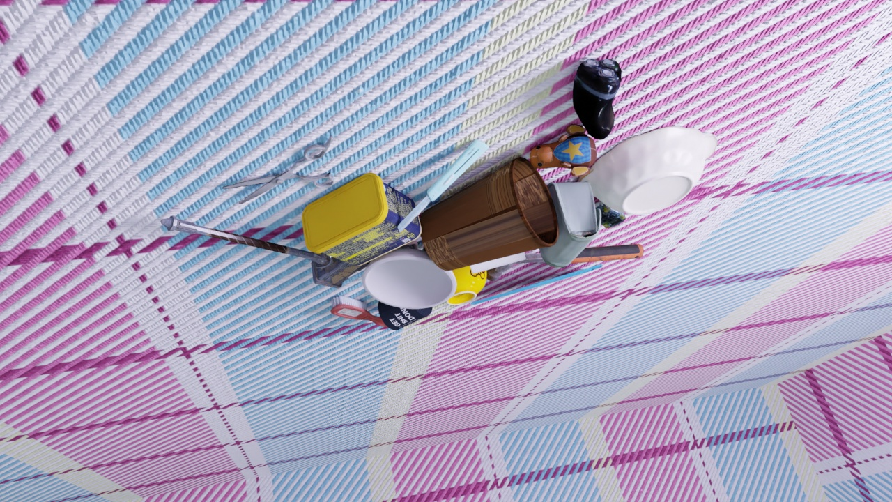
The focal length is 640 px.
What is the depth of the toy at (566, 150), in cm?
89.6
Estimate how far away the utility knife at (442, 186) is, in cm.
85.9
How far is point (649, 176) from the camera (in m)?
0.952
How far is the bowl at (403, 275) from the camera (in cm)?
101.8
